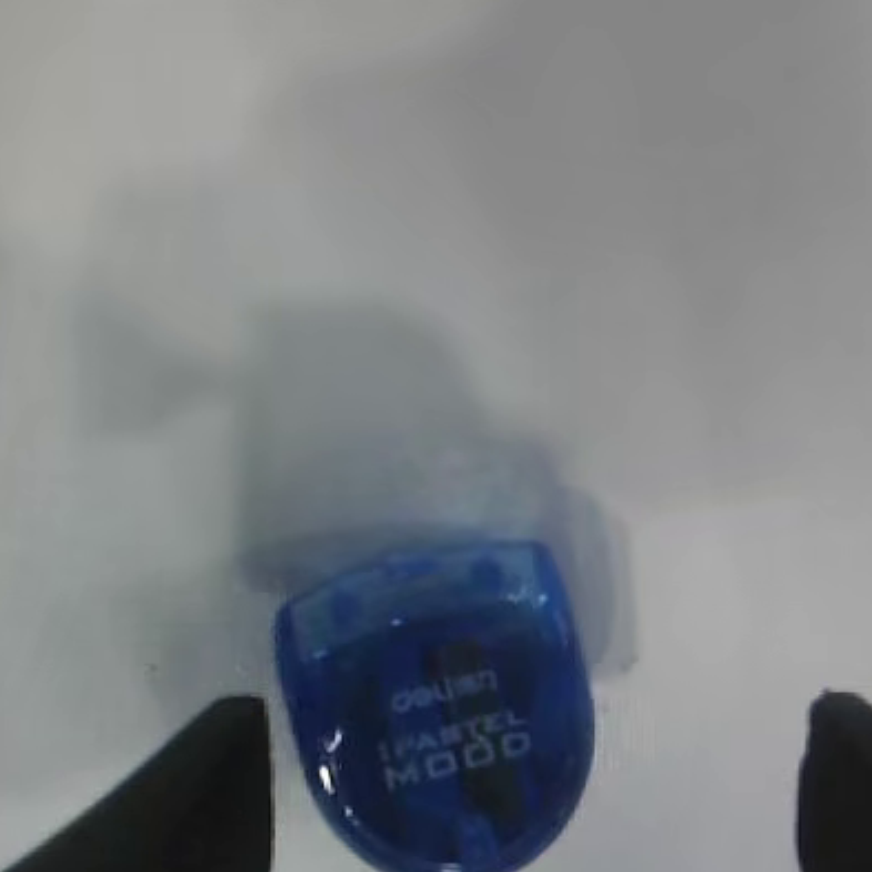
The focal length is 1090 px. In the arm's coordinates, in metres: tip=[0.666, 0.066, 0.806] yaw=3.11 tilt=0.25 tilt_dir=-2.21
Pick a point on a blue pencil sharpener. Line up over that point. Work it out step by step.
Blue pencil sharpener: at (440, 746)
Going straight down, the gripper lands at: (528, 740)
Offset right in the image ≈ -0.010 m
Offset up in the image ≈ 0.000 m
Image right, in the arm's axes = (cos(yaw), sin(yaw)) = (cos(3.11), sin(3.11)) = (-1.000, 0.032)
Image up, in the arm's axes = (-sin(yaw), cos(yaw)) = (-0.032, -1.000)
Move = offset right · image right + offset up · image up = -0.010 · (-1.000, 0.032) + 0.000 · (-0.032, -1.000) = (0.010, 0.000) m
Goal = tip + move = (0.666, 0.066) + (0.010, 0.000) = (0.676, 0.066) m
Distance to move = √(0.010² + 0.000²) = 0.010 m
Lined up before the move (within 0.02 m)? 0.010 < 0.02, so yes
